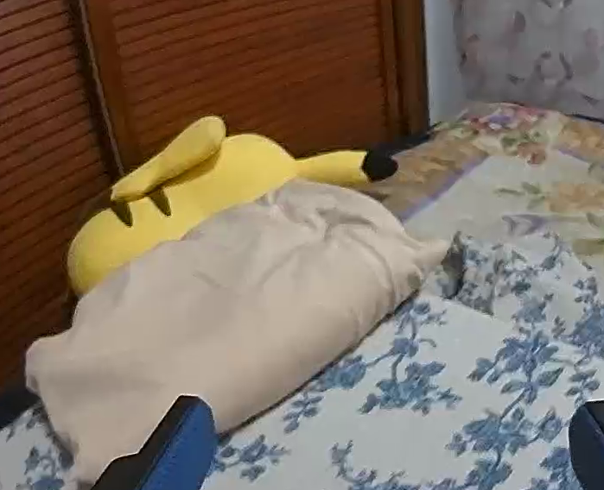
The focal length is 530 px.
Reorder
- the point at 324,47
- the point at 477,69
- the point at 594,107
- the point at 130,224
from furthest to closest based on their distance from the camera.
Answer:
the point at 477,69 > the point at 594,107 > the point at 324,47 > the point at 130,224

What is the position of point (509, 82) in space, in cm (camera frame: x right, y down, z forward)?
(81.5, -66.7, 195.8)

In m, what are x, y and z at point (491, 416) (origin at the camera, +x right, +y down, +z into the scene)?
(0.098, 0.091, 0.258)

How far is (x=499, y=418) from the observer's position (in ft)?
0.836

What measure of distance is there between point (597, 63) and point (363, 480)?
1.918 m

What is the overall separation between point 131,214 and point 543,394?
0.600 m

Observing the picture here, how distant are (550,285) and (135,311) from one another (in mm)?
484

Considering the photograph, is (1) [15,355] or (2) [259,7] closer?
(1) [15,355]

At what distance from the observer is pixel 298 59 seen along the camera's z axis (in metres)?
1.014

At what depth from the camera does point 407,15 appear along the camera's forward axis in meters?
1.226

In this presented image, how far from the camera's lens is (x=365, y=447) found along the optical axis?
25.8 centimetres

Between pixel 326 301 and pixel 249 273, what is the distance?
5.5 centimetres

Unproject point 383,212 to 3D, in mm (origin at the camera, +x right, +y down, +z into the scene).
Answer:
(57, -23, 371)

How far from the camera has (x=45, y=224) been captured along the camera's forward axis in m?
0.781

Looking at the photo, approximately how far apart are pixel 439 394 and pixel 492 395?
0.098 ft

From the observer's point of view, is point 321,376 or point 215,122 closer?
point 321,376

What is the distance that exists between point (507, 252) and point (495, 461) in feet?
1.510

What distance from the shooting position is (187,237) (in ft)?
1.275

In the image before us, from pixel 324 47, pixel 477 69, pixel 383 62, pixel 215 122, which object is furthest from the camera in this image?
pixel 477 69

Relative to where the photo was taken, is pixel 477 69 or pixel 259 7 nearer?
pixel 259 7

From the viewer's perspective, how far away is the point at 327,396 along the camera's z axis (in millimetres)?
294

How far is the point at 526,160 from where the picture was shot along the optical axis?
3.519ft

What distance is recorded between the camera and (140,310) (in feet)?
1.068
